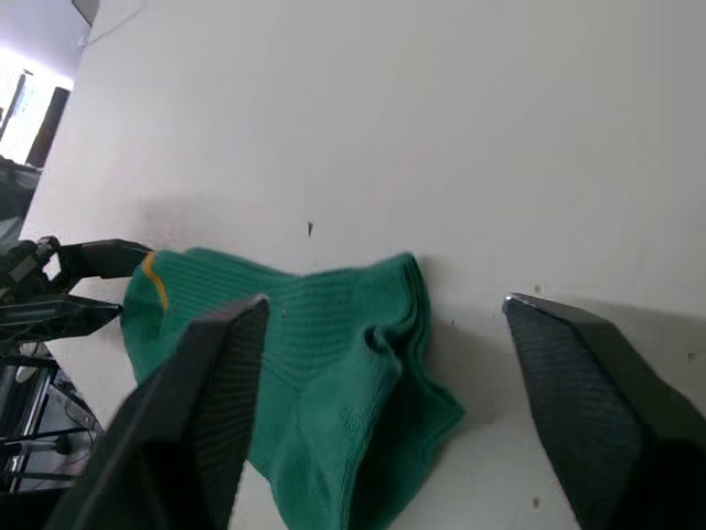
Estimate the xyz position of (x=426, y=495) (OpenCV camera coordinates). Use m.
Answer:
(0.022, 0.067, 0.126)

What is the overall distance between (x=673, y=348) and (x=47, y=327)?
0.997 ft

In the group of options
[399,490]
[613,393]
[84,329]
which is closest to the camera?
[613,393]

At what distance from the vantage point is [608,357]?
2.66 inches

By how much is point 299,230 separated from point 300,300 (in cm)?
4.4

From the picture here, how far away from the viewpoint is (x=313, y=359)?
165mm

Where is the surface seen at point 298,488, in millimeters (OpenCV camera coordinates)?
(-18, 75, 146)

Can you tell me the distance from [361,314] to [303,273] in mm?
51

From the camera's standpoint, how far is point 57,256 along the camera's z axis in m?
0.31

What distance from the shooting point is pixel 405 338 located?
135mm

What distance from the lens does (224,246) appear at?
0.26 meters

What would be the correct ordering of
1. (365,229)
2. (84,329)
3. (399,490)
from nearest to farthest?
1. (399,490)
2. (365,229)
3. (84,329)

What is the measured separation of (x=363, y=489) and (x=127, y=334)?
0.20 m

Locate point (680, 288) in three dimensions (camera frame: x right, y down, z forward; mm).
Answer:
(76, 5, 99)

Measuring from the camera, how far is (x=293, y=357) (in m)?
0.17

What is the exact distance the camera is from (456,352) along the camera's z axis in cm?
13.1

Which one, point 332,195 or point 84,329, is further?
point 84,329

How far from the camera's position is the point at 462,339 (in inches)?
5.14

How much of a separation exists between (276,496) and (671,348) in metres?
0.13

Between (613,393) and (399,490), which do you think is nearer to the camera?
(613,393)

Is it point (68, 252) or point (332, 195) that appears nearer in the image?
point (332, 195)

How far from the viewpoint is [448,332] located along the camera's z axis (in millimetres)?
135

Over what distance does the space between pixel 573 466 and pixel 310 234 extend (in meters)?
0.14
